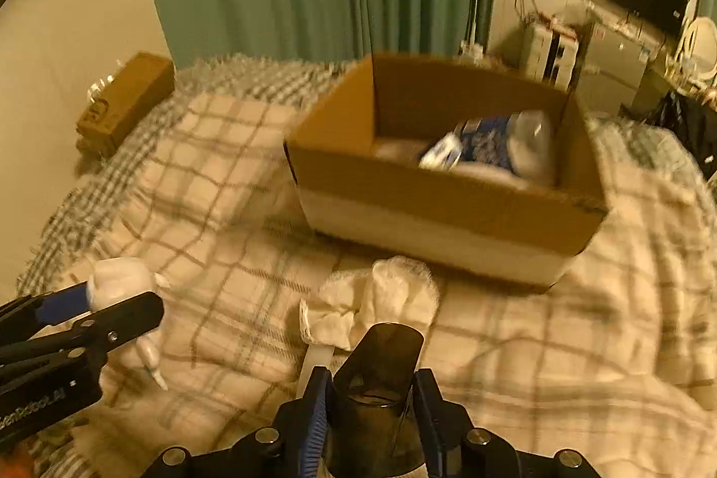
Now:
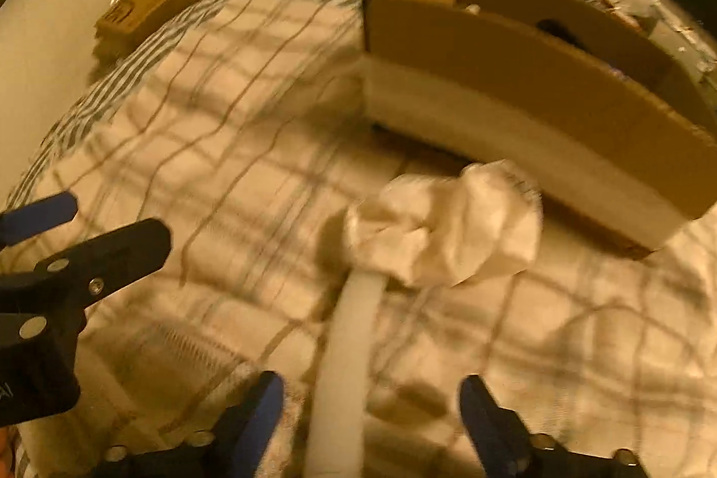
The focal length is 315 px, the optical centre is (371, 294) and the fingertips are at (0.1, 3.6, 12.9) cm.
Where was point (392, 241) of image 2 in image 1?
[330, 323]
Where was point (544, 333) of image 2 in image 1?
[454, 370]
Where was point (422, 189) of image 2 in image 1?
[346, 284]
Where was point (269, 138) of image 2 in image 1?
[240, 247]
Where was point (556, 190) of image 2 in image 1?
[452, 260]
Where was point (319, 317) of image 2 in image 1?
[292, 379]
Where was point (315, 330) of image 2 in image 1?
[290, 387]
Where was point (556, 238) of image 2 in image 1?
[463, 293]
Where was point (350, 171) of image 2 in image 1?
[301, 270]
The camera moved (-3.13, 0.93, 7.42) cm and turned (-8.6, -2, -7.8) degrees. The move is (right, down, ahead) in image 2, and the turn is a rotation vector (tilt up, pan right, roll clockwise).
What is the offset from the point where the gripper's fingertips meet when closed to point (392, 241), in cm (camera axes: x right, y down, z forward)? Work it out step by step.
Match in image 1: (330, 323)
Lens distortion: small
Without the rotation = (330, 323) rotated by (8.6, 2, 7.8) degrees = (341, 271)
Shift in x = 341 − 392 = -51 px
Pixels from centre = 341 − 371 = -30 px
Depth = (focal length × move right − pixels from centre × move ahead) / shift = (315 × (-3.13) − (-30) × 7.42) / (-51) = (-985.95 − (-222.6)) / (-51) = -763.35 / (-51) = 15.0 cm
Right of the camera = (x − centre x) × depth / focal length = (392 − 371) × 15.0 / 315 = 1.0 cm
Down from the camera = (y − centre y) × depth / focal length = (241 − 294) × 15.0 / 315 = -2.5 cm
Offset = (right, down, depth) − fingertips = (1.0, -2.5, 15.0) − (0.1, 3.6, 12.9) = (0.9, -6.1, 2.1) cm
Is that point where the fingertips would close? no
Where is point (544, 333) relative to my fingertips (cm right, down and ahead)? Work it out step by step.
Match in image 1: (454, 370)
Lens distortion: too large to triangulate
Estimated depth ≈ 15.1 cm
Right of the camera ≈ 9.3 cm
Down from the camera ≈ 2.1 cm
Offset = (right, down, depth) − fingertips = (9.3, 2.1, 15.1) − (0.1, 3.6, 12.9) = (9.2, -1.5, 2.2) cm
Is that point where the fingertips would close? no
